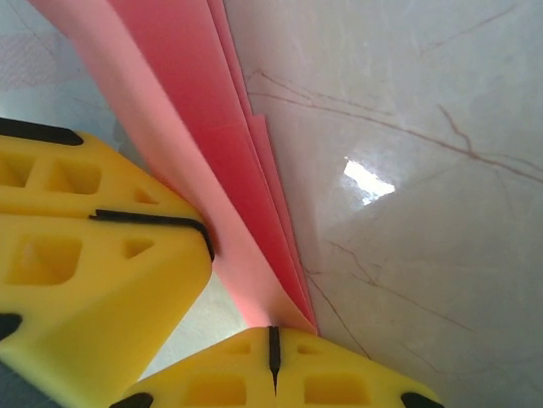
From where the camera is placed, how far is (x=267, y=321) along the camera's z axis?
9.1 cm

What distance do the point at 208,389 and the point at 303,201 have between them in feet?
0.13

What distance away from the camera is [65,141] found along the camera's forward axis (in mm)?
88

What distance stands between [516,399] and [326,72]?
0.196 feet

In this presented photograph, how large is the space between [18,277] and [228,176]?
0.129 feet

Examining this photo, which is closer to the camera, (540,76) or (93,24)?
(540,76)

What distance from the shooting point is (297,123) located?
0.07m

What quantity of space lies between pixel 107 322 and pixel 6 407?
21mm

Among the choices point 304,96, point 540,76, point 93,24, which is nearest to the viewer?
point 540,76

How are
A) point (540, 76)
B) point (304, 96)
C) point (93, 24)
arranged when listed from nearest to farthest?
point (540, 76) → point (304, 96) → point (93, 24)

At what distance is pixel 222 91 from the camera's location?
2.84 inches

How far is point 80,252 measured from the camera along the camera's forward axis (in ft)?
0.23

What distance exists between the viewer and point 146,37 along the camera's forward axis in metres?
0.08

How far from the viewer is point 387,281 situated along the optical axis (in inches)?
2.73

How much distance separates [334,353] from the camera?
77mm

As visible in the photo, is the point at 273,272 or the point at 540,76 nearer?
the point at 540,76

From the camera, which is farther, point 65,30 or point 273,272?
point 65,30

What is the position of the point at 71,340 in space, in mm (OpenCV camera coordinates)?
(-31, 21, 61)

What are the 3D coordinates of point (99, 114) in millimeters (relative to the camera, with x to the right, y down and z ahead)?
(-47, -25, 108)

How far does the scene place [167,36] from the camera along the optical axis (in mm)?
74

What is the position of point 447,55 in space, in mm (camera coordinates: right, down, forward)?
(23, -19, 51)
